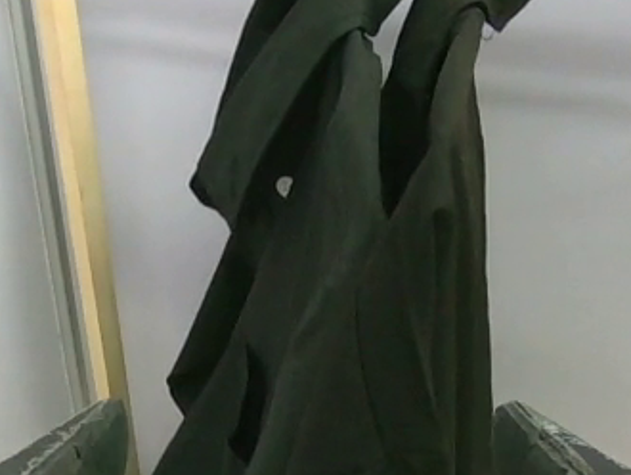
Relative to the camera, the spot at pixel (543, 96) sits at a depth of 52.8 cm.
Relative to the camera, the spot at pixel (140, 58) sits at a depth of 60.7 cm.
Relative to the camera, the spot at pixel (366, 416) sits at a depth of 18.5 cm.
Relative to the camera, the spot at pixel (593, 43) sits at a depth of 51.0 cm.
